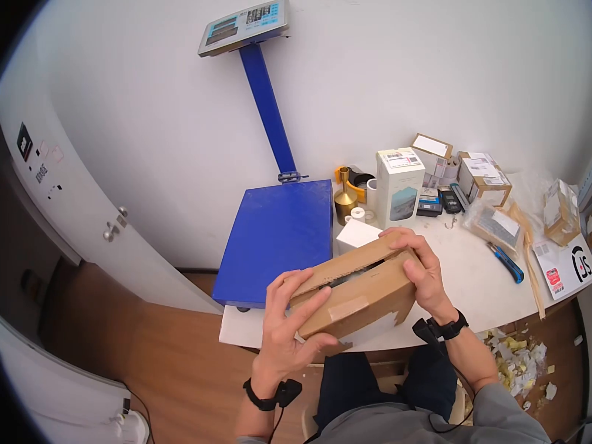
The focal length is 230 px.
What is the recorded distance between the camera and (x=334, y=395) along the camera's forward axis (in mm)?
560

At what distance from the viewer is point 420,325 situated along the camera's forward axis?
341 millimetres

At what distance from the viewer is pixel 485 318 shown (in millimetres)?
385

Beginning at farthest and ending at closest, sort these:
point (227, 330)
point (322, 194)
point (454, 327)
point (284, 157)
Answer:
point (284, 157) → point (322, 194) → point (227, 330) → point (454, 327)

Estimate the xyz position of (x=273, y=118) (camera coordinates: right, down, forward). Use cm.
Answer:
(-7.2, -30.7, 62.7)

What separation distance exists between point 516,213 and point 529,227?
0.071 meters

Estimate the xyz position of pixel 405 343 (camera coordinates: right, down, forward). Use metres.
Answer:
(0.245, 0.283, 0.427)

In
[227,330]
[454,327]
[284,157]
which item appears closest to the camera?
[454,327]

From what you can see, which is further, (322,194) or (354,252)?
(322,194)

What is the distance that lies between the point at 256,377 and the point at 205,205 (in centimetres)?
113.4

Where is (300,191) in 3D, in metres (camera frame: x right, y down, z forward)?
(0.014, -0.095, 0.702)

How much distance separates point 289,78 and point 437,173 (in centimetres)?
52.9

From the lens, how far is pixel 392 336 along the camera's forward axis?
44.6 centimetres

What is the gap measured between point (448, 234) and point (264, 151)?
0.788m

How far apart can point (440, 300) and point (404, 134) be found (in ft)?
2.017

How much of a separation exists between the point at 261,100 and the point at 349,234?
0.448 meters

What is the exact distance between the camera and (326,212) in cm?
62.1

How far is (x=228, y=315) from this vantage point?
1.881 ft

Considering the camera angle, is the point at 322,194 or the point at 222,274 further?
the point at 322,194

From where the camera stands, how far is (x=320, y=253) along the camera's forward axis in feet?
1.778

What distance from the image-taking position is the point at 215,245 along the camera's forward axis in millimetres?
1388

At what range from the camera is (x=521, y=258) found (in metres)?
0.408

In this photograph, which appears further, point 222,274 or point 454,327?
point 222,274
